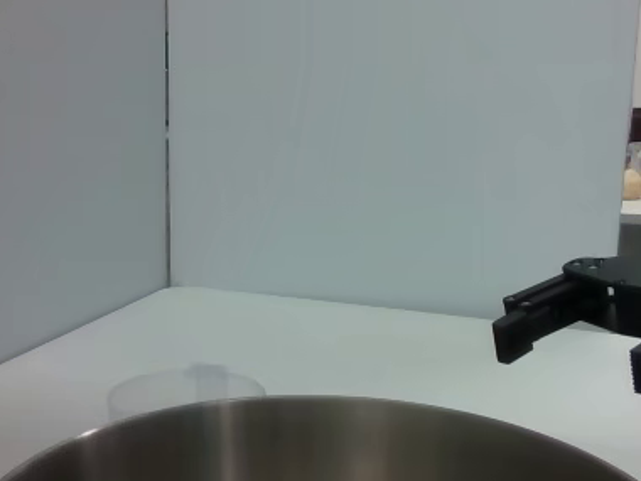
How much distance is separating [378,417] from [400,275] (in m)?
0.48

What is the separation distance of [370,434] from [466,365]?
1.131ft

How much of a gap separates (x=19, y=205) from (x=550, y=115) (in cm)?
41.5

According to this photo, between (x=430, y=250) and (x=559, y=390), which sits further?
(x=430, y=250)

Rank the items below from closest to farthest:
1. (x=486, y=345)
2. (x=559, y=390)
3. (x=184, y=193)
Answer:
(x=559, y=390) < (x=486, y=345) < (x=184, y=193)

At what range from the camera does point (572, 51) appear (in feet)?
2.67

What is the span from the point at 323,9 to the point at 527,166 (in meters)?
0.21

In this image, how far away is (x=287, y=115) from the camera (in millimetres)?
888

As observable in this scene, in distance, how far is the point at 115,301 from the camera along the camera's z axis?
86.3 cm

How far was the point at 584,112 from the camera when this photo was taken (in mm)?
819

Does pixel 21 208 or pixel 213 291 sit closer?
pixel 21 208

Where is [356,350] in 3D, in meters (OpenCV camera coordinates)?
(0.027, 0.083, 0.775)

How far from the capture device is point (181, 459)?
0.40 meters

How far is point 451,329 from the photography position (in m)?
0.83

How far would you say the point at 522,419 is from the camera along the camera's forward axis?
642 mm

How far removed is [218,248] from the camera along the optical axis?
3.047 ft

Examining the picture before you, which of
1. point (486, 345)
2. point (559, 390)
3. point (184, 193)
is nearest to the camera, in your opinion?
point (559, 390)

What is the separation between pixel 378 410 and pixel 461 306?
0.47 meters

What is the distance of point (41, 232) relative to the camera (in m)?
0.75

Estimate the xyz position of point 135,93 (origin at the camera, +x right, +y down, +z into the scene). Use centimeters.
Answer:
(-15.4, -12.3, 85.6)

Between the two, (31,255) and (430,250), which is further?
(430,250)

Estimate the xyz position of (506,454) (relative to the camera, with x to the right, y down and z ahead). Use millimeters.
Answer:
(69, 79, 384)

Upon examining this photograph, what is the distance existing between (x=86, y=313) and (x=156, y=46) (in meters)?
0.24
